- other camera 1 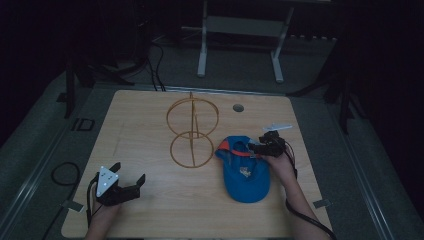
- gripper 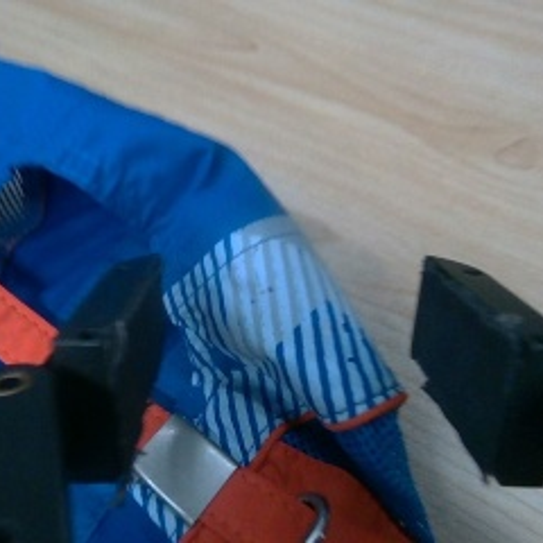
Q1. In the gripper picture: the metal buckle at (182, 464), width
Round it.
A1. ~2 centimeters

